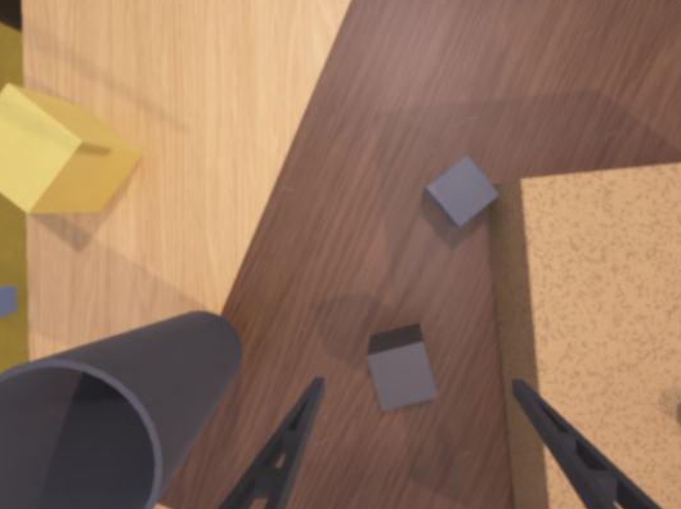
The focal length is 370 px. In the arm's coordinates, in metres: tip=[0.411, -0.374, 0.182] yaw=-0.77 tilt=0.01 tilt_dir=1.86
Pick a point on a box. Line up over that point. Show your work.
Box: at (657, 333)
Going straight down, the gripper lands at: (403, 283)
Error right in the picture ≈ 0.127 m
Error up in the picture ≈ -0.009 m
Picture right, in the arm's axes = (cos(yaw), sin(yaw)) = (cos(-0.77), sin(-0.77)) = (0.718, -0.696)
Picture up, in the arm's axes = (-sin(yaw), cos(yaw)) = (0.696, 0.718)
Move = error right × picture right + error up × picture up = 0.127 × (0.718, -0.696) + (-0.009) × (0.696, 0.718) = (0.085, -0.095) m
Goal = tip + move = (0.411, -0.374) + (0.085, -0.095) = (0.496, -0.469) m
Distance to move = √(0.085² + (-0.095)²) = 0.127 m
Lined up to begin with (within 0.02 m)? 0.127 ≥ 0.02, so no
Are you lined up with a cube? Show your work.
Cube: at (401, 366)
Going straight down, the gripper lands at: (403, 283)
Error right in the picture ≈ -0.002 m
Error up in the picture ≈ -0.044 m
Picture right, in the arm's axes = (cos(yaw), sin(yaw)) = (cos(-0.77), sin(-0.77)) = (0.718, -0.696)
Picture up, in the arm's axes = (-sin(yaw), cos(yaw)) = (0.696, 0.718)
Move = error right × picture right + error up × picture up = -0.002 × (0.718, -0.696) + (-0.044) × (0.696, 0.718) = (-0.032, -0.030) m
Goal = tip + move = (0.411, -0.374) + (-0.032, -0.030) = (0.379, -0.404) m
Distance to move = √((-0.032)² + (-0.030)²) = 0.044 m
Lined up (within 0.02 m)? 0.044 ≥ 0.02, so no
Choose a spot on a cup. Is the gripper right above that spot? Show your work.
Cup: at (92, 432)
Going straight down, the gripper lands at: (403, 283)
Error right in the picture ≈ -0.171 m
Error up in the picture ≈ -0.071 m
Picture right, in the arm's axes = (cos(yaw), sin(yaw)) = (cos(-0.77), sin(-0.77)) = (0.718, -0.696)
Picture up, in the arm's axes = (-sin(yaw), cos(yaw)) = (0.696, 0.718)
Move = error right × picture right + error up × picture up = -0.171 × (0.718, -0.696) + (-0.071) × (0.696, 0.718) = (-0.172, 0.068) m
Goal = tip + move = (0.411, -0.374) + (-0.172, 0.068) = (0.239, -0.306) m
Distance to move = √((-0.172)² + 0.068²) = 0.185 m
Lined up (within 0.02 m)? 0.185 ≥ 0.02, so no
